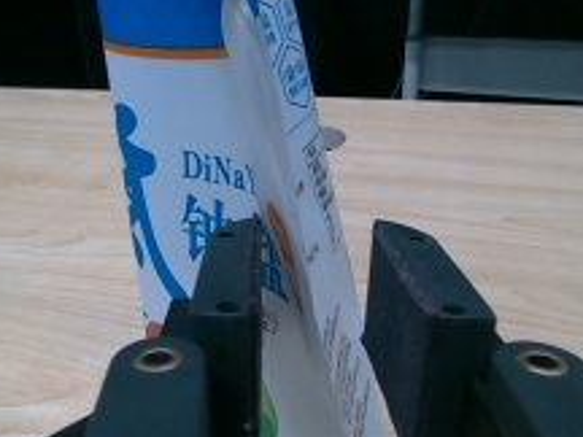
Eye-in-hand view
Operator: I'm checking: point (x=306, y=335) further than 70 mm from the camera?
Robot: Yes.
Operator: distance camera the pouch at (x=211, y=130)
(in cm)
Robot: About 10 cm.
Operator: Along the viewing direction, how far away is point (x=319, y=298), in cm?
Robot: About 10 cm.
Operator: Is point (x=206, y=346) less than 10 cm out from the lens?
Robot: Yes.
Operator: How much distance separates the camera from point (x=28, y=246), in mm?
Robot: About 317 mm.
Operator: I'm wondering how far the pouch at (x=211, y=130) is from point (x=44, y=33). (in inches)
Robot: About 59 in.
